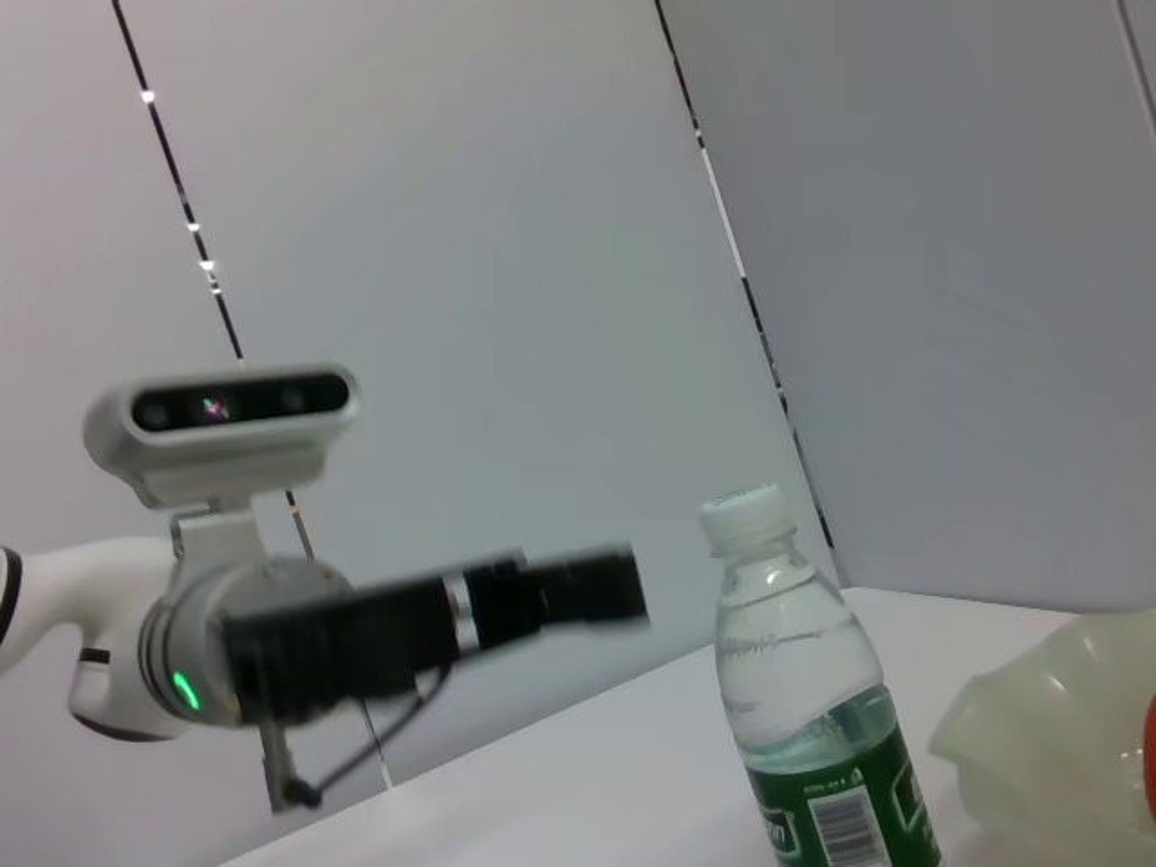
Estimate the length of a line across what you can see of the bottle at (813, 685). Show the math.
Actual span: about 6.0 cm
Endpoints: (726, 714), (881, 664)
Span in the image = sqrt((881 - 726)^2 + (714 - 664)^2) = 163 px
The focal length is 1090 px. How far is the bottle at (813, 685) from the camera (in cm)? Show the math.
Distance = focal length * actual span / span in the image = 1090 * 6.0 / 163 = 40.1 cm
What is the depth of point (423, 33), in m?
0.846
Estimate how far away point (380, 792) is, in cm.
82.3
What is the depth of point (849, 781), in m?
0.388
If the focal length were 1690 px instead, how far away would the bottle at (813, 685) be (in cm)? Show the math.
Distance = focal length * actual span / span in the image = 1690 * 6.0 / 163 = 62.2 cm
